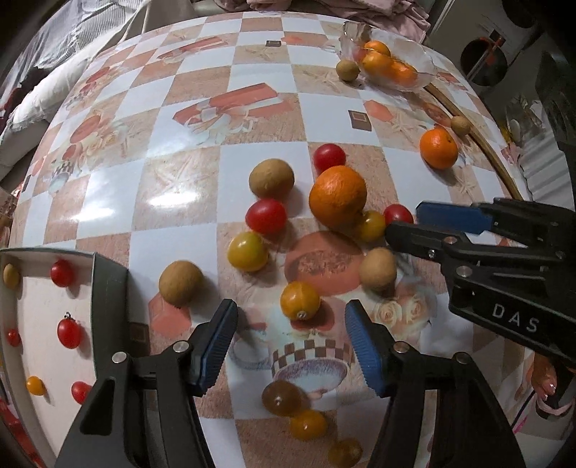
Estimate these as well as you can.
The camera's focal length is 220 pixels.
> if the fingers only open to 1.4in, is the yellow tomato at (247, 249) too wide for them?
no
> To get to the brown fruit at (179, 280) in this view, which way must the red tomato at (266, 216) slide, left or right?
left
> Is the red tomato at (266, 216) narrow enough to fit between the fingers when they open to 2in?
yes
> How must the red tomato at (266, 216) translate in the camera frame (left/right, up/down, forward/back) to arrive where the yellow tomato at (247, 249) is? (in inches)
left by 0.4in; down by 0.7in; back by 0.2in
